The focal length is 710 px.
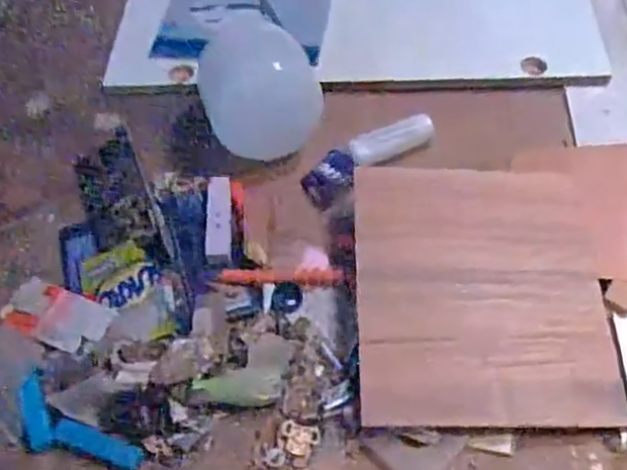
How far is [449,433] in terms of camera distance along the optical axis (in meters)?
0.65

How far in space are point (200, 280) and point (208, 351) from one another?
0.08 meters

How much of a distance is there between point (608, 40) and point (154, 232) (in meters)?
0.65

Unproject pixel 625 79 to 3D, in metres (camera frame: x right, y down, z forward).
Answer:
(0.405, -0.202, 0.906)

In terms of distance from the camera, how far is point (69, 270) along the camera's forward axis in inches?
30.20

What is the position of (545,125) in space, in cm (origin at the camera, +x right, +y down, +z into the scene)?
(29.1, -13.7, 88.0)

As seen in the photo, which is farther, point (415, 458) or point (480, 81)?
point (480, 81)

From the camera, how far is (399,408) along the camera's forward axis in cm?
66.3

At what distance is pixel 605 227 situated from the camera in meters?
0.75

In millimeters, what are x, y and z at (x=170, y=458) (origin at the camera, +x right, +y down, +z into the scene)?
(-131, 205, 655)

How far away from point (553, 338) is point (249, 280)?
12.42 inches

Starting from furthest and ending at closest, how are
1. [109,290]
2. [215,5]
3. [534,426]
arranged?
[215,5], [109,290], [534,426]

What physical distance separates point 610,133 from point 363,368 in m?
0.45

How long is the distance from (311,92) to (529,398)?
41.0 cm

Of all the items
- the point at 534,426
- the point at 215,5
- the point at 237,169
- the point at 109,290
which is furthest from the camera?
the point at 215,5

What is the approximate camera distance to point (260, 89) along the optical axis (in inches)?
31.65

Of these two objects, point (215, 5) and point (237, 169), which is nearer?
point (237, 169)

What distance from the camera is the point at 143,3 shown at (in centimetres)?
102.0

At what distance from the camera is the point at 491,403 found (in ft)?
2.13

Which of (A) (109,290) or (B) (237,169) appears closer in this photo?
(A) (109,290)

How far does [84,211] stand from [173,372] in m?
0.23

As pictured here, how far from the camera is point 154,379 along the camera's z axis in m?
0.68

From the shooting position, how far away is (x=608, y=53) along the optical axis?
93.3cm
